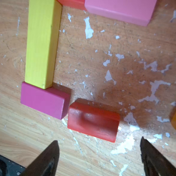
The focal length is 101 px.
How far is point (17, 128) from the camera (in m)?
0.165
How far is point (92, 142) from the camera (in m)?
0.140
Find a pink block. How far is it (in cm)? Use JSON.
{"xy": [121, 9], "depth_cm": 8.8}
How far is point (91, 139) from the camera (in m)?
0.139
